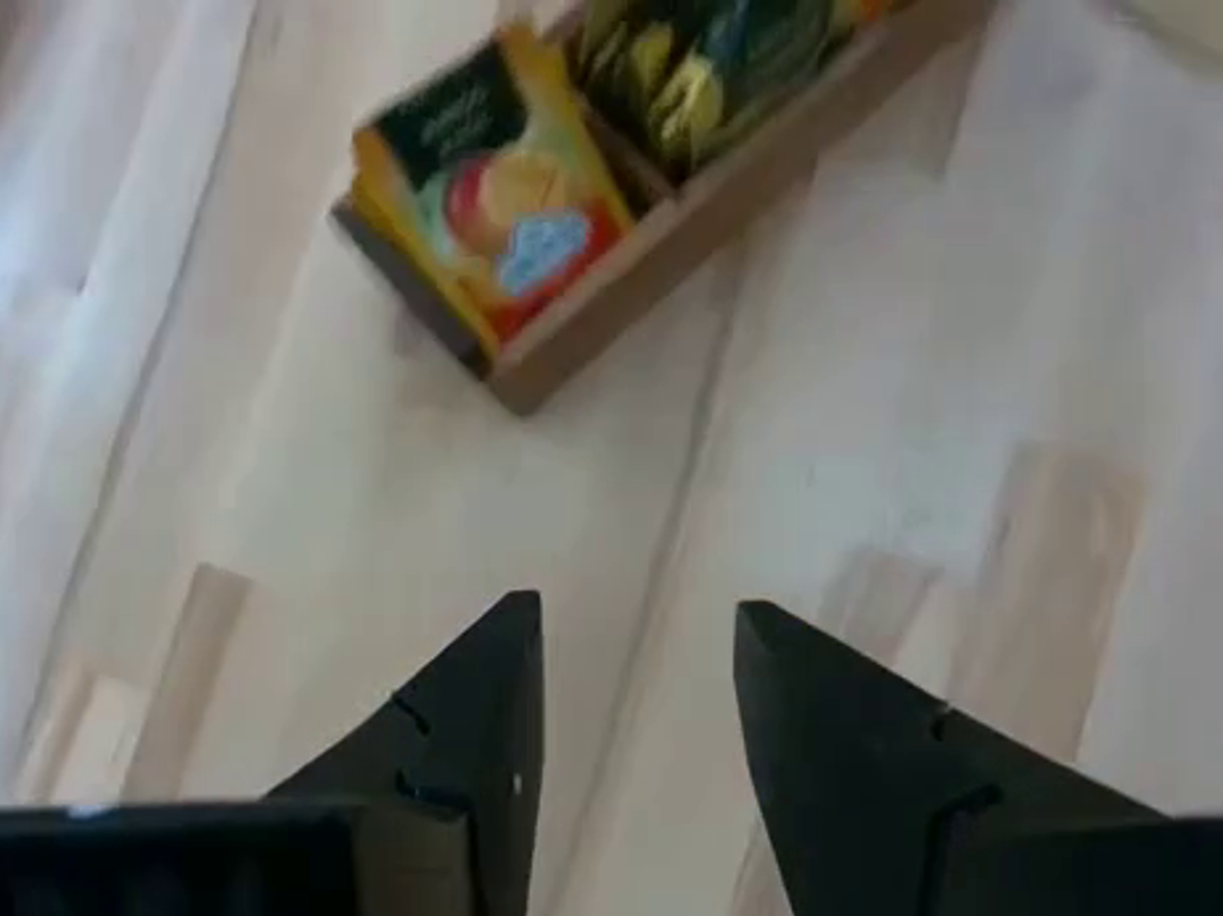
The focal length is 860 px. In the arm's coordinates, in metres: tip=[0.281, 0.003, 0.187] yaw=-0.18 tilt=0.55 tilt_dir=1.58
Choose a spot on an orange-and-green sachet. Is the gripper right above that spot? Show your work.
Orange-and-green sachet: at (485, 194)
Spot straight below the gripper: (667, 645)
Offset right in the picture ≈ -0.049 m
Offset up in the picture ≈ 0.128 m
Picture right, in the arm's axes = (cos(yaw), sin(yaw)) = (cos(-0.18), sin(-0.18)) = (0.984, -0.179)
Picture up, in the arm's axes = (-sin(yaw), cos(yaw)) = (0.179, 0.984)
Move = offset right × picture right + offset up × picture up = -0.049 × (0.984, -0.179) + 0.128 × (0.179, 0.984) = (-0.025, 0.135) m
New position = tip + move = (0.281, 0.003) + (-0.025, 0.135) = (0.256, 0.138) m
Distance to move = √((-0.025)² + 0.135²) = 0.137 m
Lined up (within 0.02 m)? 0.137 ≥ 0.02, so no
